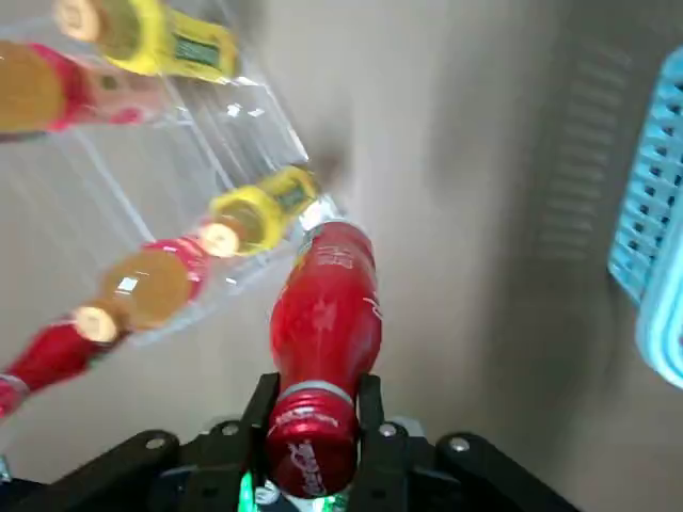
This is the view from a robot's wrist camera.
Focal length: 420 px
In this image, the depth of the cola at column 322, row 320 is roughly 6.6 in.
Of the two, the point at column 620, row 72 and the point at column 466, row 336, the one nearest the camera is the point at column 620, row 72.
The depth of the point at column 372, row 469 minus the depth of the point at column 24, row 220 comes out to -21.5 in.
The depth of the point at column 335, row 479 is 4.8 in.
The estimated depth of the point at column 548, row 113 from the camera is 18.0 in.
